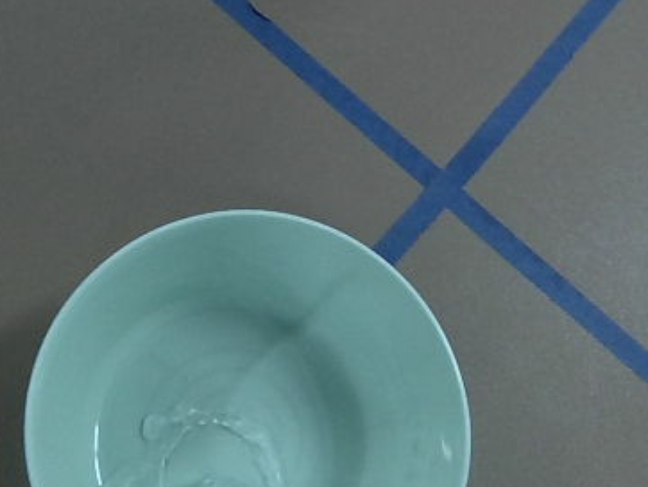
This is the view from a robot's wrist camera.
Which object has the greater depth, the point at (435, 301) or the point at (412, 298)?
The point at (435, 301)

Quick one: depth of the point at (192, 122)?
29.2 cm

Could you estimate how far the point at (81, 219) is from the camera?
27.1 cm

I want the depth gap: how far behind the point at (158, 316) is the point at (516, 256)?
5.2 cm

What distance separates the point at (274, 181) from the camera?
29.2 cm

